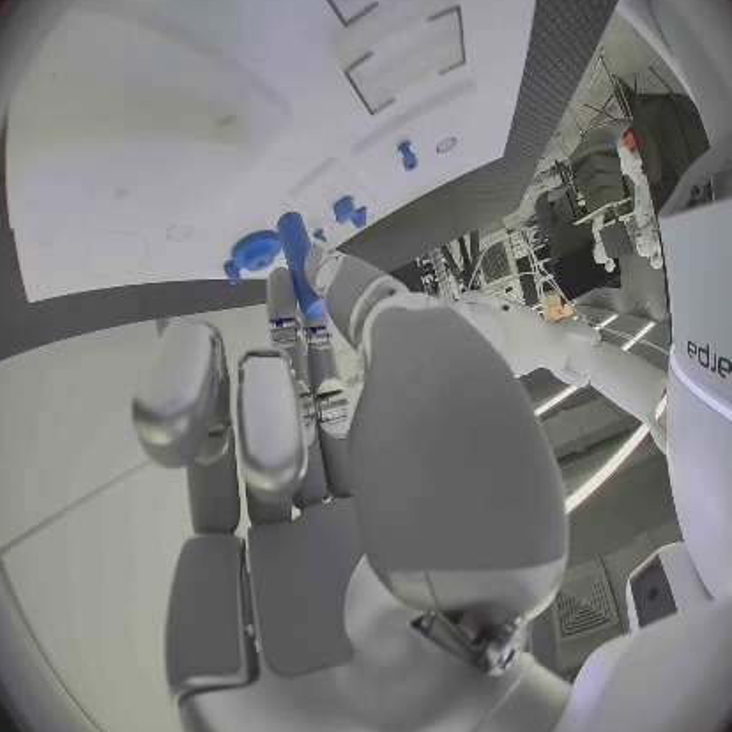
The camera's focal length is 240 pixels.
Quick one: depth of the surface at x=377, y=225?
I'd estimate 345 mm.
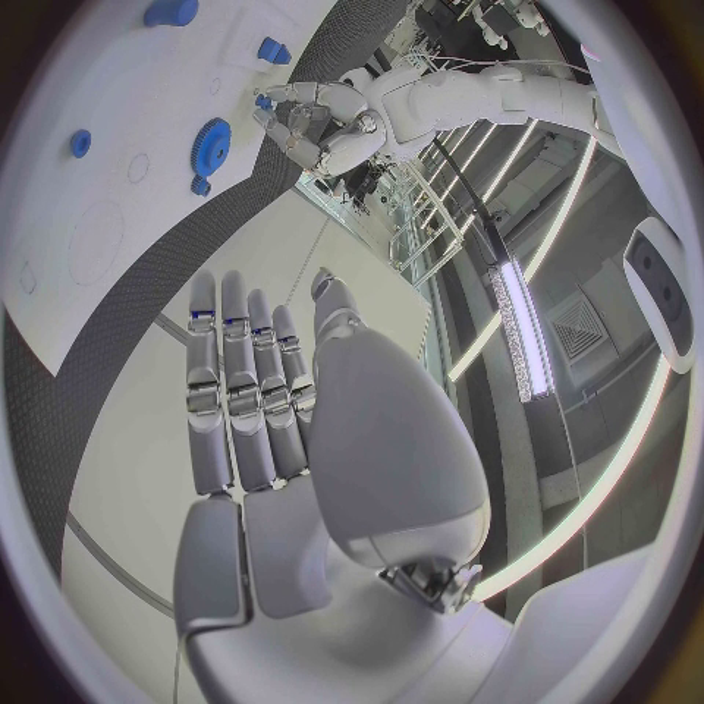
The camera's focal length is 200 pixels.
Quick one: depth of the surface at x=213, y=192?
I'd estimate 209 mm.
